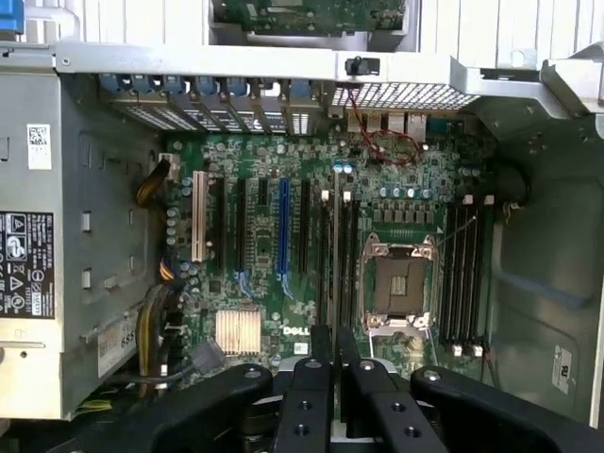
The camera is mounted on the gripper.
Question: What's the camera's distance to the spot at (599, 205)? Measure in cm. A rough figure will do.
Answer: 24

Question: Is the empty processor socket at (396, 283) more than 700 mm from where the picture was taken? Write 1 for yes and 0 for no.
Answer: 0

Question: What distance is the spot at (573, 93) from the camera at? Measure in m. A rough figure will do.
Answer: 0.22

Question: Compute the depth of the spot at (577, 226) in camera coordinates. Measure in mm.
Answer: 261

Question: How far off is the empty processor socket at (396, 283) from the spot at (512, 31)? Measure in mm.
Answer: 282

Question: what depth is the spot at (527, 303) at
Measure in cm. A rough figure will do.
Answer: 32

